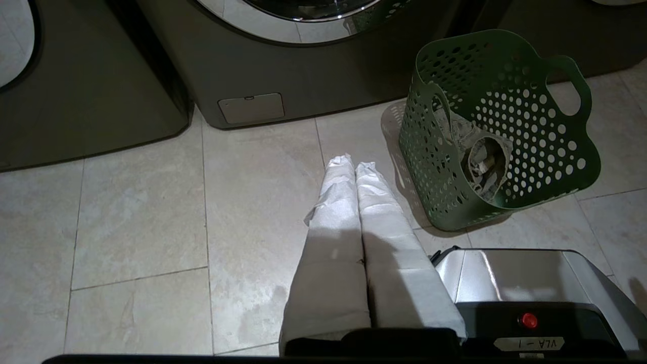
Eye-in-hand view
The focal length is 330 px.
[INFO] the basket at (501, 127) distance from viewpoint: 32.5 in
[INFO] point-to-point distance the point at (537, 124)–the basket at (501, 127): 4.4 in
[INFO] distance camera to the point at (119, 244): 34.1 in
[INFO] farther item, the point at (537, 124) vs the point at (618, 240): the point at (618, 240)
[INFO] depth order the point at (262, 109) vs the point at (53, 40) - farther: the point at (262, 109)
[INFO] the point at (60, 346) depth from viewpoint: 30.9 in
